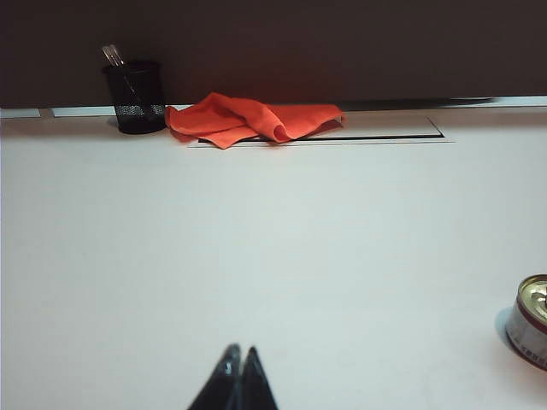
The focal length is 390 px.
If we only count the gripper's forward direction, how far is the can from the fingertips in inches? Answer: 4.7
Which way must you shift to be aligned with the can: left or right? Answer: right
